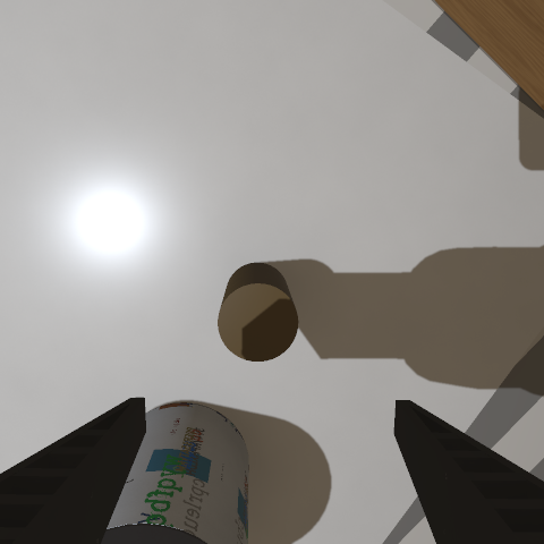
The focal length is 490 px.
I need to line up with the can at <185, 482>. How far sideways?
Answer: 3.5 cm to the left
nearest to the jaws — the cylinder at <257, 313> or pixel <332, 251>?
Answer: The cylinder at <257, 313>
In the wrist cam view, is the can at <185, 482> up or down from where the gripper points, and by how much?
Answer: 5.6 cm down
